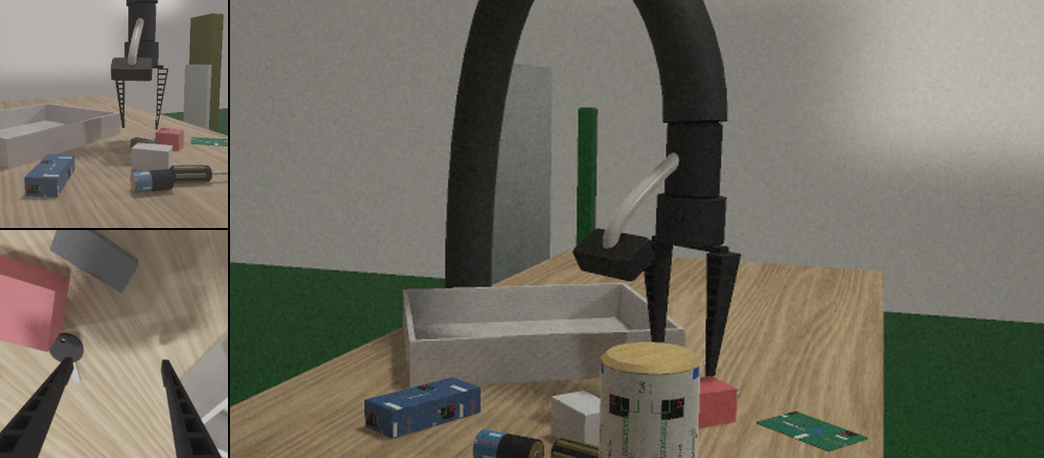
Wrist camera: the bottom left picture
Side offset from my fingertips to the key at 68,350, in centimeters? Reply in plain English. The lateral offset of the key at 68,350 from the gripper fingertips is 4.2 cm left.
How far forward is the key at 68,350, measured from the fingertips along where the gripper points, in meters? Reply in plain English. In the gripper's forward direction, the gap from the tips to the key at 68,350 measures 0.022 m.
